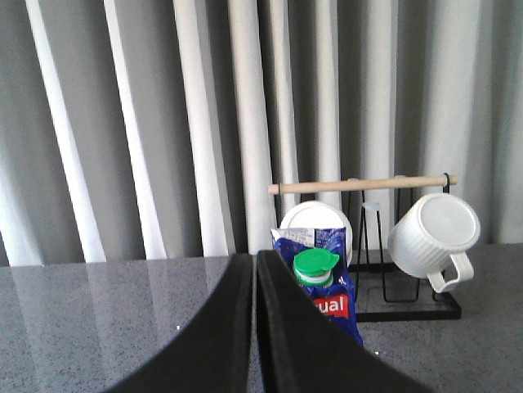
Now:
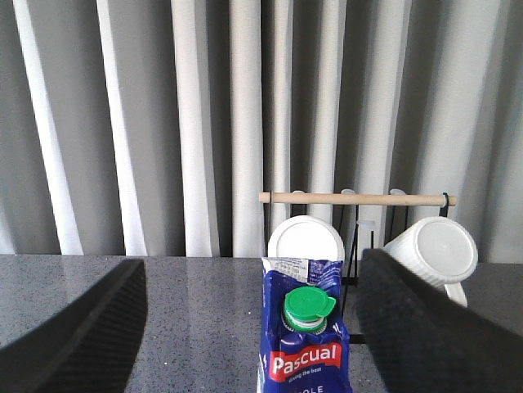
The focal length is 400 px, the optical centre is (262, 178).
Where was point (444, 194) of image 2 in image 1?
[445, 174]
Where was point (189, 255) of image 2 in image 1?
[206, 255]
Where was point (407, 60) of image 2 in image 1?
[400, 54]
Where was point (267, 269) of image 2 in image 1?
[276, 237]
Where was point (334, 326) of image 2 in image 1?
[340, 279]
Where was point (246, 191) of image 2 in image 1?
[257, 190]
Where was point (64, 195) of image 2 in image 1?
[87, 204]
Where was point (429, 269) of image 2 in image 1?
[433, 241]
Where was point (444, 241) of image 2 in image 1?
[446, 215]
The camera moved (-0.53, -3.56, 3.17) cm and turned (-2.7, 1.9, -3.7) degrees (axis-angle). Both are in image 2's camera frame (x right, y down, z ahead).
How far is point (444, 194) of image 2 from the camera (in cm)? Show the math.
Same point in image 1: (445, 174)
Lens distortion: small
Corrected for the turn = (445, 174) rotated by (2.7, -1.9, 3.7) degrees = (430, 167)
Parallax in y = 167 - 194 = -27 px
Pixels from centre = 167 - 178 = -11 px
Depth = (focal length * move down - pixels from centre * move ahead) / parallax = (400 * (-3.56) - (-11) * 3.17) / (-27) = (-1424 - (-34.87)) / (-27) = -1389.13 / (-27) = 51.4 cm
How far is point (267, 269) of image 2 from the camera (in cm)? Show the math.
Same point in image 1: (276, 237)
Lens distortion: small
Corrected for the turn = (276, 237) rotated by (2.7, -1.9, 3.7) degrees = (259, 218)
Parallax in y = 218 - 269 = -51 px
Pixels from centre = 218 - 178 = 40 px
Depth = (focal length * move down - pixels from centre * move ahead) / parallax = (400 * (-3.56) - 40 * 3.17) / (-51) = (-1424 - 126.8) / (-51) = -1550.8 / (-51) = 30.4 cm
